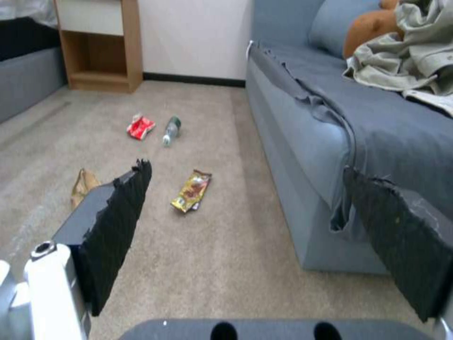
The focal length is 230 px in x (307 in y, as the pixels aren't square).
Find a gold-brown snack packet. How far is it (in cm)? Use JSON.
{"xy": [191, 190], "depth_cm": 80.0}
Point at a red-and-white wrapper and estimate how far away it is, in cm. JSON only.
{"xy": [140, 127], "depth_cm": 111.2}
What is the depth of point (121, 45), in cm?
169.8
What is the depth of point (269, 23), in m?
1.562
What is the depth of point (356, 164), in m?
0.424
